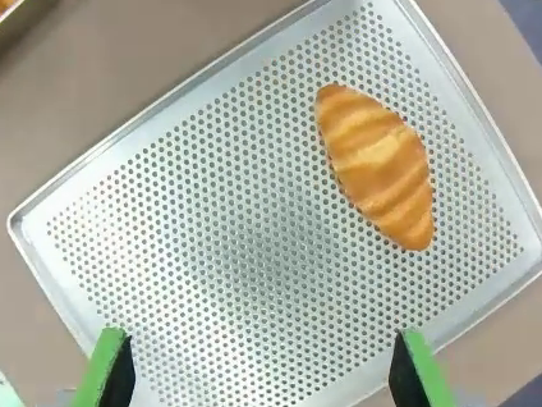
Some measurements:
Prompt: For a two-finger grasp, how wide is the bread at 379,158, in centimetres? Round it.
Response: 7 cm

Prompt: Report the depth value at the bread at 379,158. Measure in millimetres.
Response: 321 mm

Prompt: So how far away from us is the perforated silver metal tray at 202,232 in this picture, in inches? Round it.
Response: 15 in

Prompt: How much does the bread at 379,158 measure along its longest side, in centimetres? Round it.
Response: 14 cm

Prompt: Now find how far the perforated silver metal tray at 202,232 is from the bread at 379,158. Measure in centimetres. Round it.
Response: 16 cm

